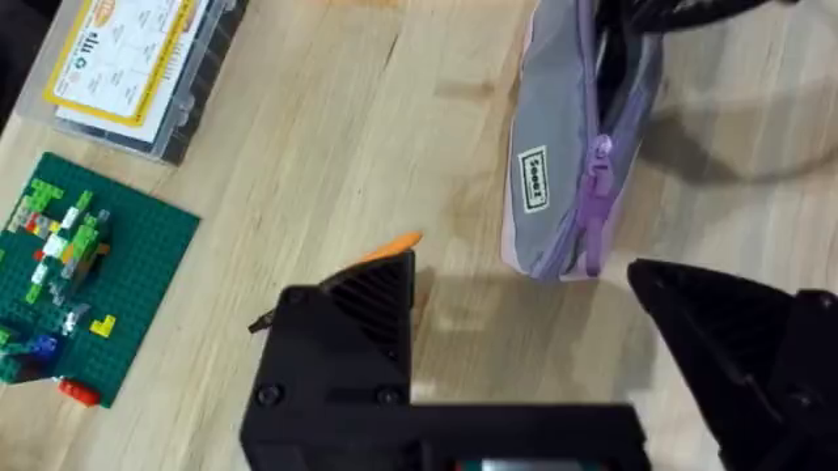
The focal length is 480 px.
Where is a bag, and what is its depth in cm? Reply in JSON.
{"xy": [585, 100], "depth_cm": 25.9}
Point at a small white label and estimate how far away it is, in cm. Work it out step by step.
Pixel: (533, 157)
Endpoints: (531, 150), (535, 211)
Apparent span = √((535 − 531)² + (211 − 150)²) = 61 px
Real span ≈ 3.8 cm
Distance from the camera = focal length × real span / apparent span = 480 × 3.8 / 61 = 29.9 cm
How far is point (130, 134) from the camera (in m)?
0.365
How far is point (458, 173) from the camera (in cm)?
36.3
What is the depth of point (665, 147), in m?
0.346
